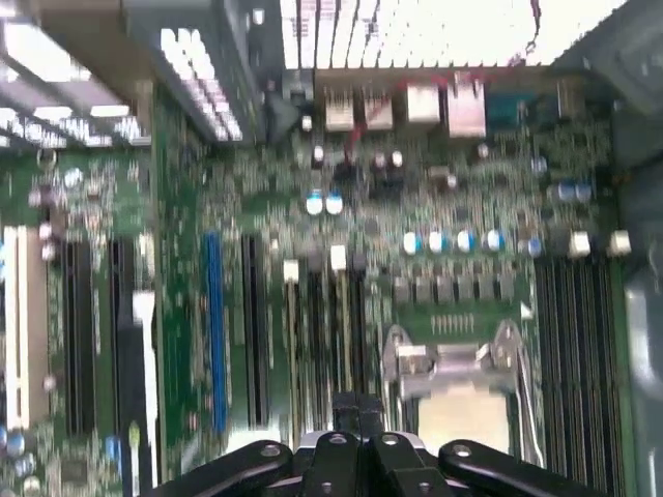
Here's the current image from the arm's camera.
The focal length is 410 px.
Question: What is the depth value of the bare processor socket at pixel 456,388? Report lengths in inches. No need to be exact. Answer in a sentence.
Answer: Relative to the camera, the bare processor socket at pixel 456,388 sits at a depth of 8 in.

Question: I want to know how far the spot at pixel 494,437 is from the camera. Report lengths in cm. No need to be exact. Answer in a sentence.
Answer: The estimated depth of the spot at pixel 494,437 from the camera is 19 cm.

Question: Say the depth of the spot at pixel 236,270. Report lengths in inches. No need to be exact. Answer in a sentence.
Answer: Along the camera's viewing axis, the spot at pixel 236,270 is 8 in out.

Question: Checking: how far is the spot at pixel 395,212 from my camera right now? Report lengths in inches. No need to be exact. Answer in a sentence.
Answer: In camera coordinates, the spot at pixel 395,212 has a depth of 8 in.

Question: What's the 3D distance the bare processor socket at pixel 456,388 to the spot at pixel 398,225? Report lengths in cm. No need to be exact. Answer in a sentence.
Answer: From the bare processor socket at pixel 456,388 to the spot at pixel 398,225 it is 8 cm.

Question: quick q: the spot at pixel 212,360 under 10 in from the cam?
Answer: Yes

